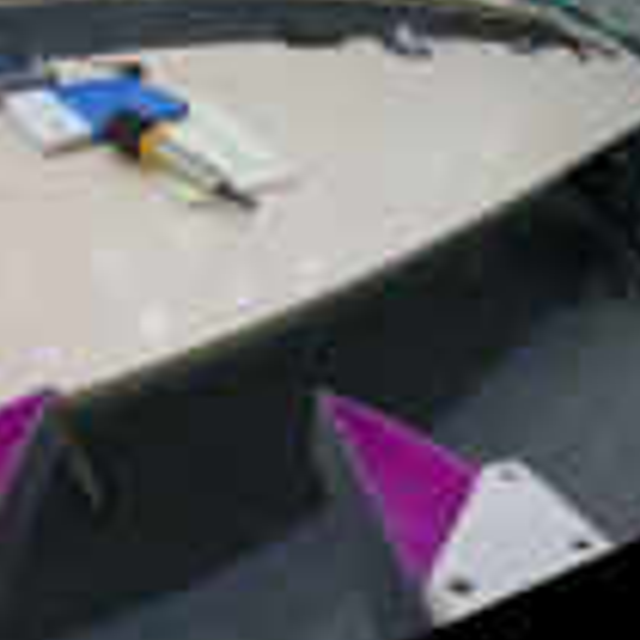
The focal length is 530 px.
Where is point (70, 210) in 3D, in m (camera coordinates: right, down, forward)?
(-0.335, -0.142, 0.653)

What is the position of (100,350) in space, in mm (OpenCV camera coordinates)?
(-222, 37, 520)

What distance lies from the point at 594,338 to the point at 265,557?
1.689 m

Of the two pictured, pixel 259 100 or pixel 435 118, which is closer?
pixel 259 100

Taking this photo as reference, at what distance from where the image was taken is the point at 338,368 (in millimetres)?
1650

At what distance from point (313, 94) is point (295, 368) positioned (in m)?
0.800

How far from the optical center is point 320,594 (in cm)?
115.2

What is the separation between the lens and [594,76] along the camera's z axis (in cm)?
265.0

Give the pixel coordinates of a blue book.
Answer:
[100,112]

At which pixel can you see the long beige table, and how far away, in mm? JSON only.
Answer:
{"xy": [118, 252], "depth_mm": 626}

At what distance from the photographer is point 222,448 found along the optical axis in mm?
1357

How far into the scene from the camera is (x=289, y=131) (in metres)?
0.988

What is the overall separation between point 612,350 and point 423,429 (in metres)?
1.154

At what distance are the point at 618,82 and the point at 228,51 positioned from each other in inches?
113.60

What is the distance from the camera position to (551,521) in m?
0.097

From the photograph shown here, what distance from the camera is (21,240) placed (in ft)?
1.922

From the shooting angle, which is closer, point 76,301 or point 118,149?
point 76,301

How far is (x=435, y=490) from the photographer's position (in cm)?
11.9

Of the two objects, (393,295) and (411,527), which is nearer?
(411,527)
